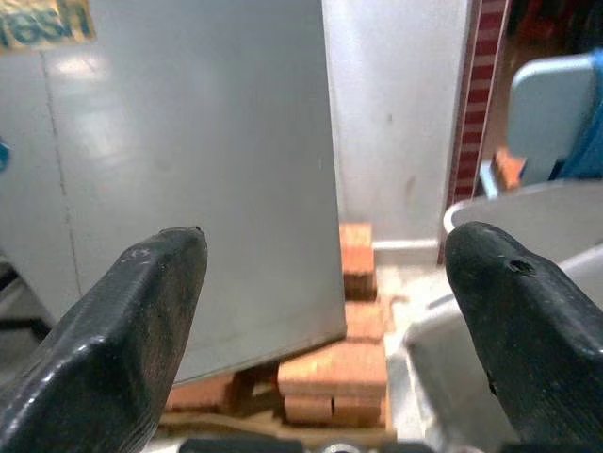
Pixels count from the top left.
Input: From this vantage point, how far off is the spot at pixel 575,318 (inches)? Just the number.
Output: 2.4
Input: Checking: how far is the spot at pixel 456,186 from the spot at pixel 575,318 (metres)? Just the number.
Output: 1.035
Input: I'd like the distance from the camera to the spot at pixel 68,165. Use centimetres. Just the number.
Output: 51.8
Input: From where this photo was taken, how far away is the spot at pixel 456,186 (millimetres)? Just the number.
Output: 1023
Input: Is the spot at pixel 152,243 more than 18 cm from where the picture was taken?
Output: No.
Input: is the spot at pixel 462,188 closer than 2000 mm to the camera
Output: Yes.
